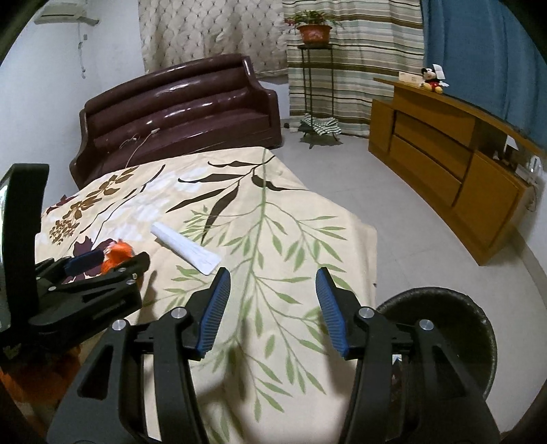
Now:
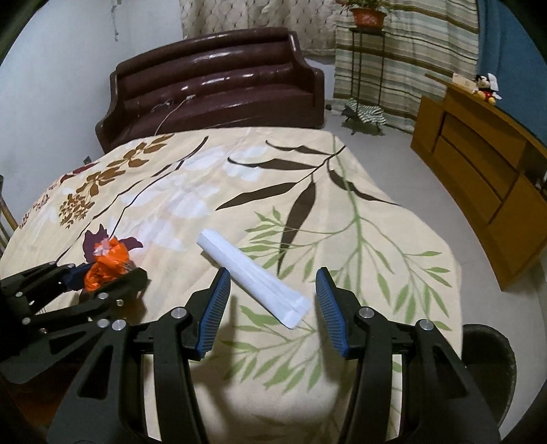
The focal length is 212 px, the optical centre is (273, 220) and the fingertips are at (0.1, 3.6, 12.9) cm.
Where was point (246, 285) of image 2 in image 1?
[179, 251]
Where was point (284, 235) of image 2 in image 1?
[208, 221]
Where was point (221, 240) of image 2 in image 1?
[167, 229]
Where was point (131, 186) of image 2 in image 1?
[107, 207]
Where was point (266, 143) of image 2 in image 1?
[208, 163]
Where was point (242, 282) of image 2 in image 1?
[178, 250]
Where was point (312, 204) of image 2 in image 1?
[232, 199]
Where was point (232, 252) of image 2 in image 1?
[174, 235]
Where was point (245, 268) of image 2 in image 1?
[181, 242]
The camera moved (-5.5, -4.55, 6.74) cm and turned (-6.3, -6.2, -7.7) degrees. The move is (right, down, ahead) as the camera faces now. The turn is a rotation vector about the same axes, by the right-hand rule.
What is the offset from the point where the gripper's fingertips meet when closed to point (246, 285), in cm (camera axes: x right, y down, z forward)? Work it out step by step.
In image 1: (179, 251)
Lens distortion: small
Corrected for the turn = (179, 251) rotated by (6.3, 6.2, 7.7) degrees = (204, 216)
Disparity in y = 216 - 285 = -69 px
Pixels from centre = 216 - 220 = -4 px
Depth = (focal length × move down - pixels from centre × move ahead) / disparity = (212 × (-4.55) - (-4) × 6.74) / (-69) = (-964.6 - (-26.96)) / (-69) = -937.64 / (-69) = 13.6 cm
Right of the camera = (x - centre x) × depth / focal length = (246 - 273) × 13.6 / 212 = -1.7 cm
Down from the camera = (y - centre y) × depth / focal length = (285 - 220) × 13.6 / 212 = 4.2 cm
From the fingertips = (right, down, depth) - fingertips = (-1.7, 4.2, 13.6) - (0.1, 3.6, 12.9) = (-1.8, 0.6, 0.7) cm
Between the fingers? yes
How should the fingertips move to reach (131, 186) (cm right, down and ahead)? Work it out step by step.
In image 1: (107, 207)
Lens distortion: too large to triangulate
Depth ≈ 24.0 cm
Right of the camera ≈ -19.5 cm
Down from the camera ≈ -4.6 cm
From the fingertips = (right, down, depth) - fingertips = (-19.5, -4.6, 24.0) - (0.1, 3.6, 12.9) = (-19.6, -8.2, 11.1) cm
Between the fingers? no
